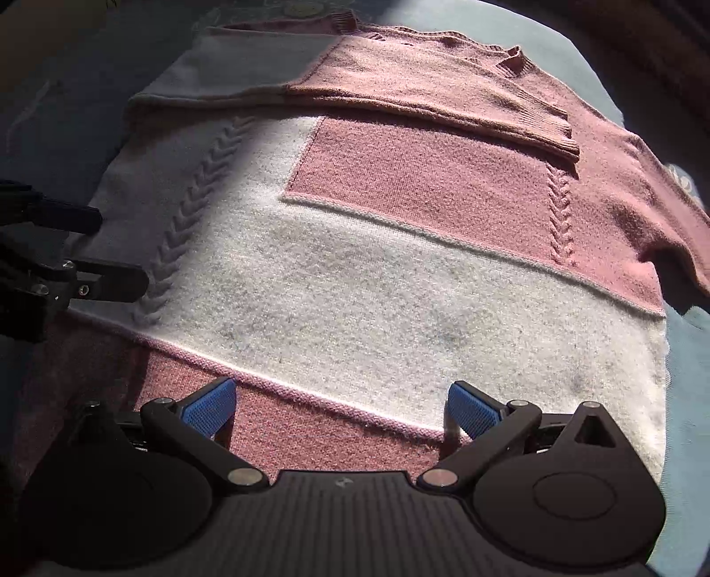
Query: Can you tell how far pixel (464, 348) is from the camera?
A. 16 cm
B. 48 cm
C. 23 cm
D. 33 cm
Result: A.
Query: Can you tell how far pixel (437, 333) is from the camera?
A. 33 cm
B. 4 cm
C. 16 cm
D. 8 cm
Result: C.
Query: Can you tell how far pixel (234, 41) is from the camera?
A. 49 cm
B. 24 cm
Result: B.
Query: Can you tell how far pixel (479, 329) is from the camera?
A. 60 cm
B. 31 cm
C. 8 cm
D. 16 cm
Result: D.
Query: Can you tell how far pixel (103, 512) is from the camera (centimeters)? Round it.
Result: 4 cm
